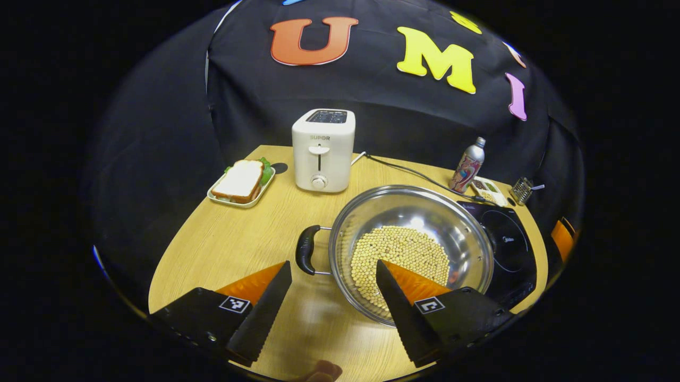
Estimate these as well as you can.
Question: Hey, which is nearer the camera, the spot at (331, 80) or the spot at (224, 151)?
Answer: Checking the spot at (331, 80) against the spot at (224, 151), the one with less depth is the spot at (331, 80).

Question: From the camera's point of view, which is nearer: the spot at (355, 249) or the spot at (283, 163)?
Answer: Weighing the spot at (355, 249) against the spot at (283, 163) for camera distance, the nearer is the spot at (355, 249).

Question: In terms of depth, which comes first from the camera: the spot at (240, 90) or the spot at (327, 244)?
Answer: Between the spot at (327, 244) and the spot at (240, 90), the nearer to the camera turns out to be the spot at (327, 244).

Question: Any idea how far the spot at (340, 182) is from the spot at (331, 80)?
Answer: The estimated distance from the spot at (331, 80) to the spot at (340, 182) is 41.3 cm.

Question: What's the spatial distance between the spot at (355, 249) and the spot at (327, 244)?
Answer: The segment joining the spot at (355, 249) and the spot at (327, 244) has a length of 4.7 cm.

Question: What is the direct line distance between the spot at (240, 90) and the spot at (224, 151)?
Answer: Between the spot at (240, 90) and the spot at (224, 151), the distance is 30.4 cm.

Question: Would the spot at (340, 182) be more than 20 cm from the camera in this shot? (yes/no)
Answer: yes

